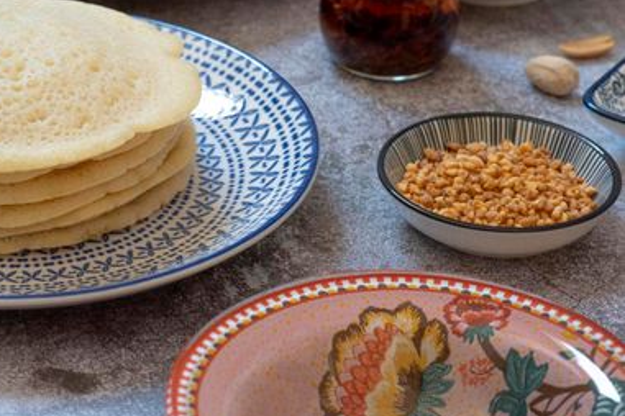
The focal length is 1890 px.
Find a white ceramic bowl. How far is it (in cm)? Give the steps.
Position in the image: (494, 135)
Edges: (378, 167), (619, 192)
Size in pixels = sqrt((619 - 378)**2 + (192 - 167)**2) = 242 px
True size ~ 9.2 cm
Depth = focal length * true size / size in pixels = 1890 * 9.2 / 242 = 71.9 cm
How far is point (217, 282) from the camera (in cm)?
68.0
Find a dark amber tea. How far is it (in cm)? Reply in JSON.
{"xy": [389, 10], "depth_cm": 79.7}
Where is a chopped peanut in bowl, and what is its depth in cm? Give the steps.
Position in the image: (497, 185)
Edges: (404, 176), (596, 194)
Size in pixels = sqrt((596 - 404)**2 + (194 - 176)**2) = 193 px
True size ~ 7.2 cm
Depth = focal length * true size / size in pixels = 1890 * 7.2 / 193 = 70.5 cm
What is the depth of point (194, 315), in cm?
66.3
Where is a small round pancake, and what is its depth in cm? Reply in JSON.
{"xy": [18, 84], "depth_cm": 67.1}
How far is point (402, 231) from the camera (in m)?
0.713
